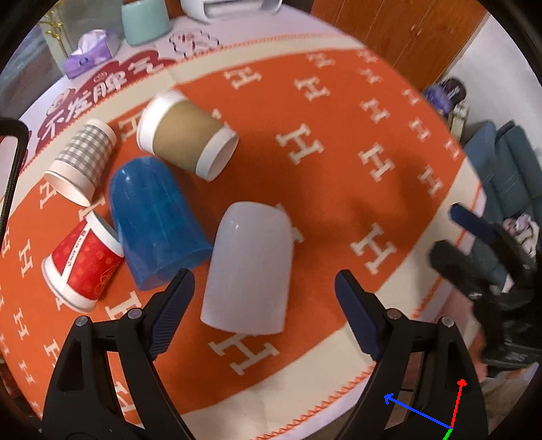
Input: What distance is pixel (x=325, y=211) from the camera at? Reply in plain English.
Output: Pixel (x=325, y=211) appears at a camera distance of 23.1 cm.
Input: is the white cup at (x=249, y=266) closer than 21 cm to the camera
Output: Yes
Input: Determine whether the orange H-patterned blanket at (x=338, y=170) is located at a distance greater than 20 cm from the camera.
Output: Yes
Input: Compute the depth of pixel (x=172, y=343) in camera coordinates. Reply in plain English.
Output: From where the picture was taken, pixel (x=172, y=343) is about 16.6 cm away.
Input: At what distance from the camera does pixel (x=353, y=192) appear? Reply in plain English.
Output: In camera coordinates, pixel (x=353, y=192) has a depth of 24.3 cm.
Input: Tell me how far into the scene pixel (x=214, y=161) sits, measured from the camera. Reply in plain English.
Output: Looking through the camera, pixel (x=214, y=161) is about 18.6 cm away.
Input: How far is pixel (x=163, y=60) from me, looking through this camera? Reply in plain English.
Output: The camera's distance to pixel (x=163, y=60) comes out to 29.6 cm.
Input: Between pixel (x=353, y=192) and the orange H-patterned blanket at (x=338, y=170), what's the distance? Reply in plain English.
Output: The straight-line distance between pixel (x=353, y=192) and the orange H-patterned blanket at (x=338, y=170) is 3.4 cm.
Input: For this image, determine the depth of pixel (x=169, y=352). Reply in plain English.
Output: Pixel (x=169, y=352) lies at roughly 16.2 cm from the camera.
